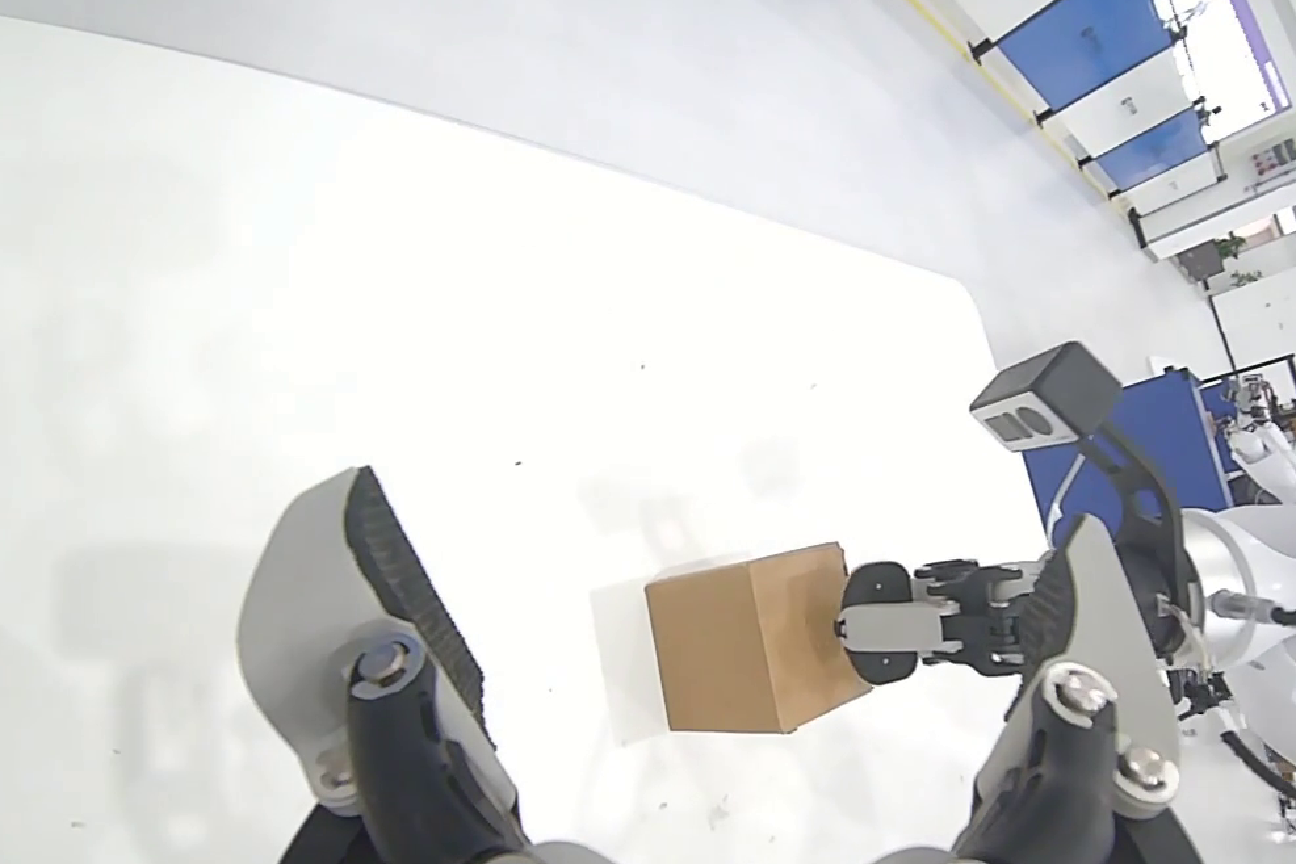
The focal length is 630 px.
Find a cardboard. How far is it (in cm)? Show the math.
Location: (747, 642)
Edges: (741, 564), (773, 731)
Size in the image = sqrt((773 - 741)^2 + (731 - 564)^2) = 170 px
Real size: about 8.0 cm
Depth = focal length * real size / size in the image = 630 * 8.0 / 170 = 29.6 cm
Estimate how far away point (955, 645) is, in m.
0.269
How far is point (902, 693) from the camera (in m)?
0.504
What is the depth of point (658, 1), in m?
1.707
